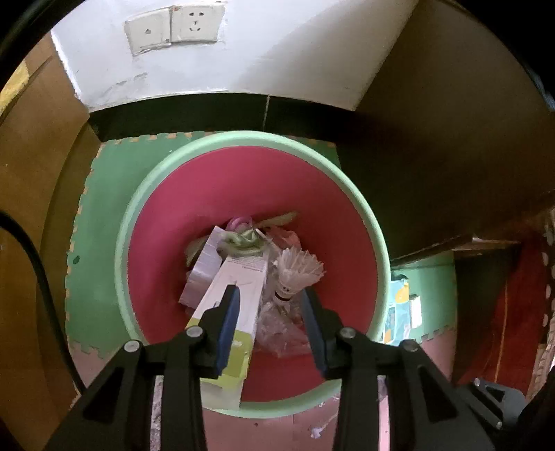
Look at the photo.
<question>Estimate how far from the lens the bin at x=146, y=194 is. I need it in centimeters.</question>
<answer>about 15.9 cm</answer>
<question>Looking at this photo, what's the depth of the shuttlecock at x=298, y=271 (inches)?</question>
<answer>about 10.9 in</answer>
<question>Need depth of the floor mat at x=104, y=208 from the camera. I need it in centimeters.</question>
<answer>about 39.4 cm</answer>
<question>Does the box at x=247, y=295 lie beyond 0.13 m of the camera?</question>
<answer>yep</answer>
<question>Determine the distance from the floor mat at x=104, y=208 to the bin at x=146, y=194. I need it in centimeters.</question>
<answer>about 37.1 cm</answer>
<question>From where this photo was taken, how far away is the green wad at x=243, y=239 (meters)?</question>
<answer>about 0.297 m</answer>
